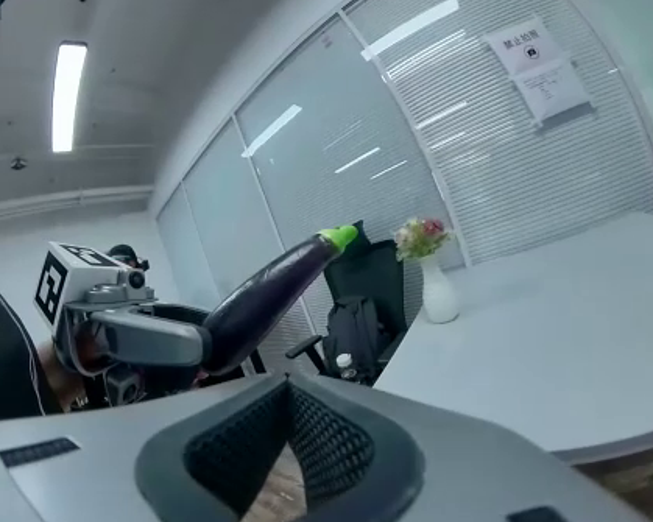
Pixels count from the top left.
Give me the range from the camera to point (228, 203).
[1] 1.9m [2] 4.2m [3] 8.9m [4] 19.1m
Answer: [1] 1.9m
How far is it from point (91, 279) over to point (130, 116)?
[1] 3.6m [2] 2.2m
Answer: [1] 3.6m
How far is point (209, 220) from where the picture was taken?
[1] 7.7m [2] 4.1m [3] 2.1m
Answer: [3] 2.1m
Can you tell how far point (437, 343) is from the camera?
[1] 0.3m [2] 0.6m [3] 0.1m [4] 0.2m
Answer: [2] 0.6m
